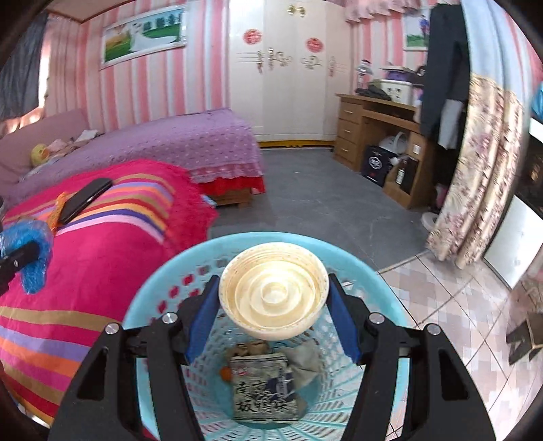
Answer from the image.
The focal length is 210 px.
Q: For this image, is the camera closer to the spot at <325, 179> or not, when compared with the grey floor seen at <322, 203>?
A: nope
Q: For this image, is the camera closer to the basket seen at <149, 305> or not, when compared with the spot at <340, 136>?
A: yep
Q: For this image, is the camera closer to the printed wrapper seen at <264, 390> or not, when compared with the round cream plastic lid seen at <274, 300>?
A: nope
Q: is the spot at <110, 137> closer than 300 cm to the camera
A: yep
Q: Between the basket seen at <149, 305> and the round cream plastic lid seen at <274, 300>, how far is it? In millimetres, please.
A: Around 134 mm.
